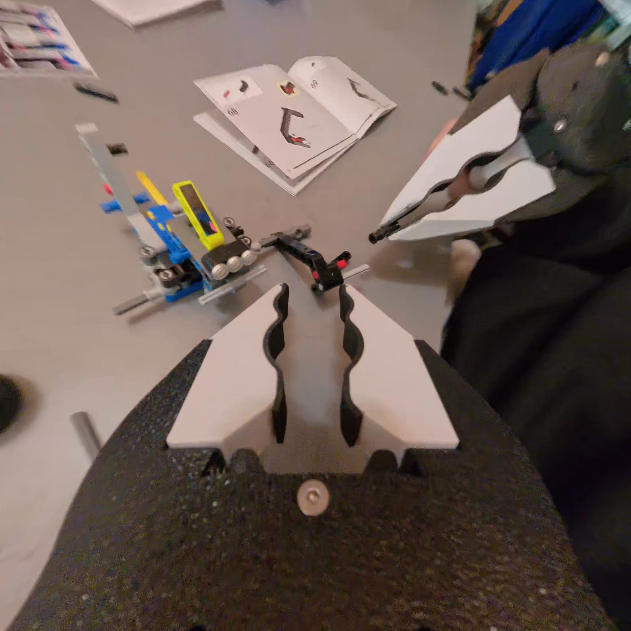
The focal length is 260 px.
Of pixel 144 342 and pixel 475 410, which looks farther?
pixel 144 342

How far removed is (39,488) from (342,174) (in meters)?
0.290

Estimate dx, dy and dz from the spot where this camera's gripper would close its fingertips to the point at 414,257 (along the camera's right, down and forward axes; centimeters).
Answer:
(9.3, -3.9, 9.4)

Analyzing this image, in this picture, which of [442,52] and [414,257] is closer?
[414,257]

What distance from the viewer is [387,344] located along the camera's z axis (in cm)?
9.4

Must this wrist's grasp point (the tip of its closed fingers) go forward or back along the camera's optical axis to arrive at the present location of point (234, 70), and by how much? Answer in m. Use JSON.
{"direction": "forward", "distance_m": 0.112}

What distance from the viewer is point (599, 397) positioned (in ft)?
0.581

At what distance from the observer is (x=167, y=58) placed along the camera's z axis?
0.772 ft

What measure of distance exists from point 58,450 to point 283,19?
50.7 centimetres

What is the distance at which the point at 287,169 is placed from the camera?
21.8cm

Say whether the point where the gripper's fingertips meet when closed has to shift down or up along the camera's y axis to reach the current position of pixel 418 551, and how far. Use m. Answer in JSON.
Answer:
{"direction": "down", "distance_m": 0.053}

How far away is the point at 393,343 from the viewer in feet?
0.309

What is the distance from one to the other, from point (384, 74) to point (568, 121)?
33.9cm

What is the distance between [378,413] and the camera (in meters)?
0.070

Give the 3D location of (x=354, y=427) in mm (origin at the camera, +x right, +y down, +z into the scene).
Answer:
(11, 31, 73)

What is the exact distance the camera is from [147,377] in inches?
5.24

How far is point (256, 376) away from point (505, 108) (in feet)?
0.681

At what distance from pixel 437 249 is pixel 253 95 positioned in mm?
219

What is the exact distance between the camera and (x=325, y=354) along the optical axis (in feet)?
0.570

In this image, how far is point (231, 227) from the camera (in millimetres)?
159

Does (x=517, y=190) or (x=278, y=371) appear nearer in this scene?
(x=278, y=371)

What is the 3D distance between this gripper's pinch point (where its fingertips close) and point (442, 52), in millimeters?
733

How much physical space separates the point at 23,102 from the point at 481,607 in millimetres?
307

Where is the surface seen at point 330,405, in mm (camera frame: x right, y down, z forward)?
(9, 54, 161)

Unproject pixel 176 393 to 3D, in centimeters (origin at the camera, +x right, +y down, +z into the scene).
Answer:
(-4.0, 2.2, 7.5)

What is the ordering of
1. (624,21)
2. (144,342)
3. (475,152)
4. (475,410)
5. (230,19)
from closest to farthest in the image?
(475,410) < (144,342) < (475,152) < (230,19) < (624,21)

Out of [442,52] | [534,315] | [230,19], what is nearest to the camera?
[534,315]
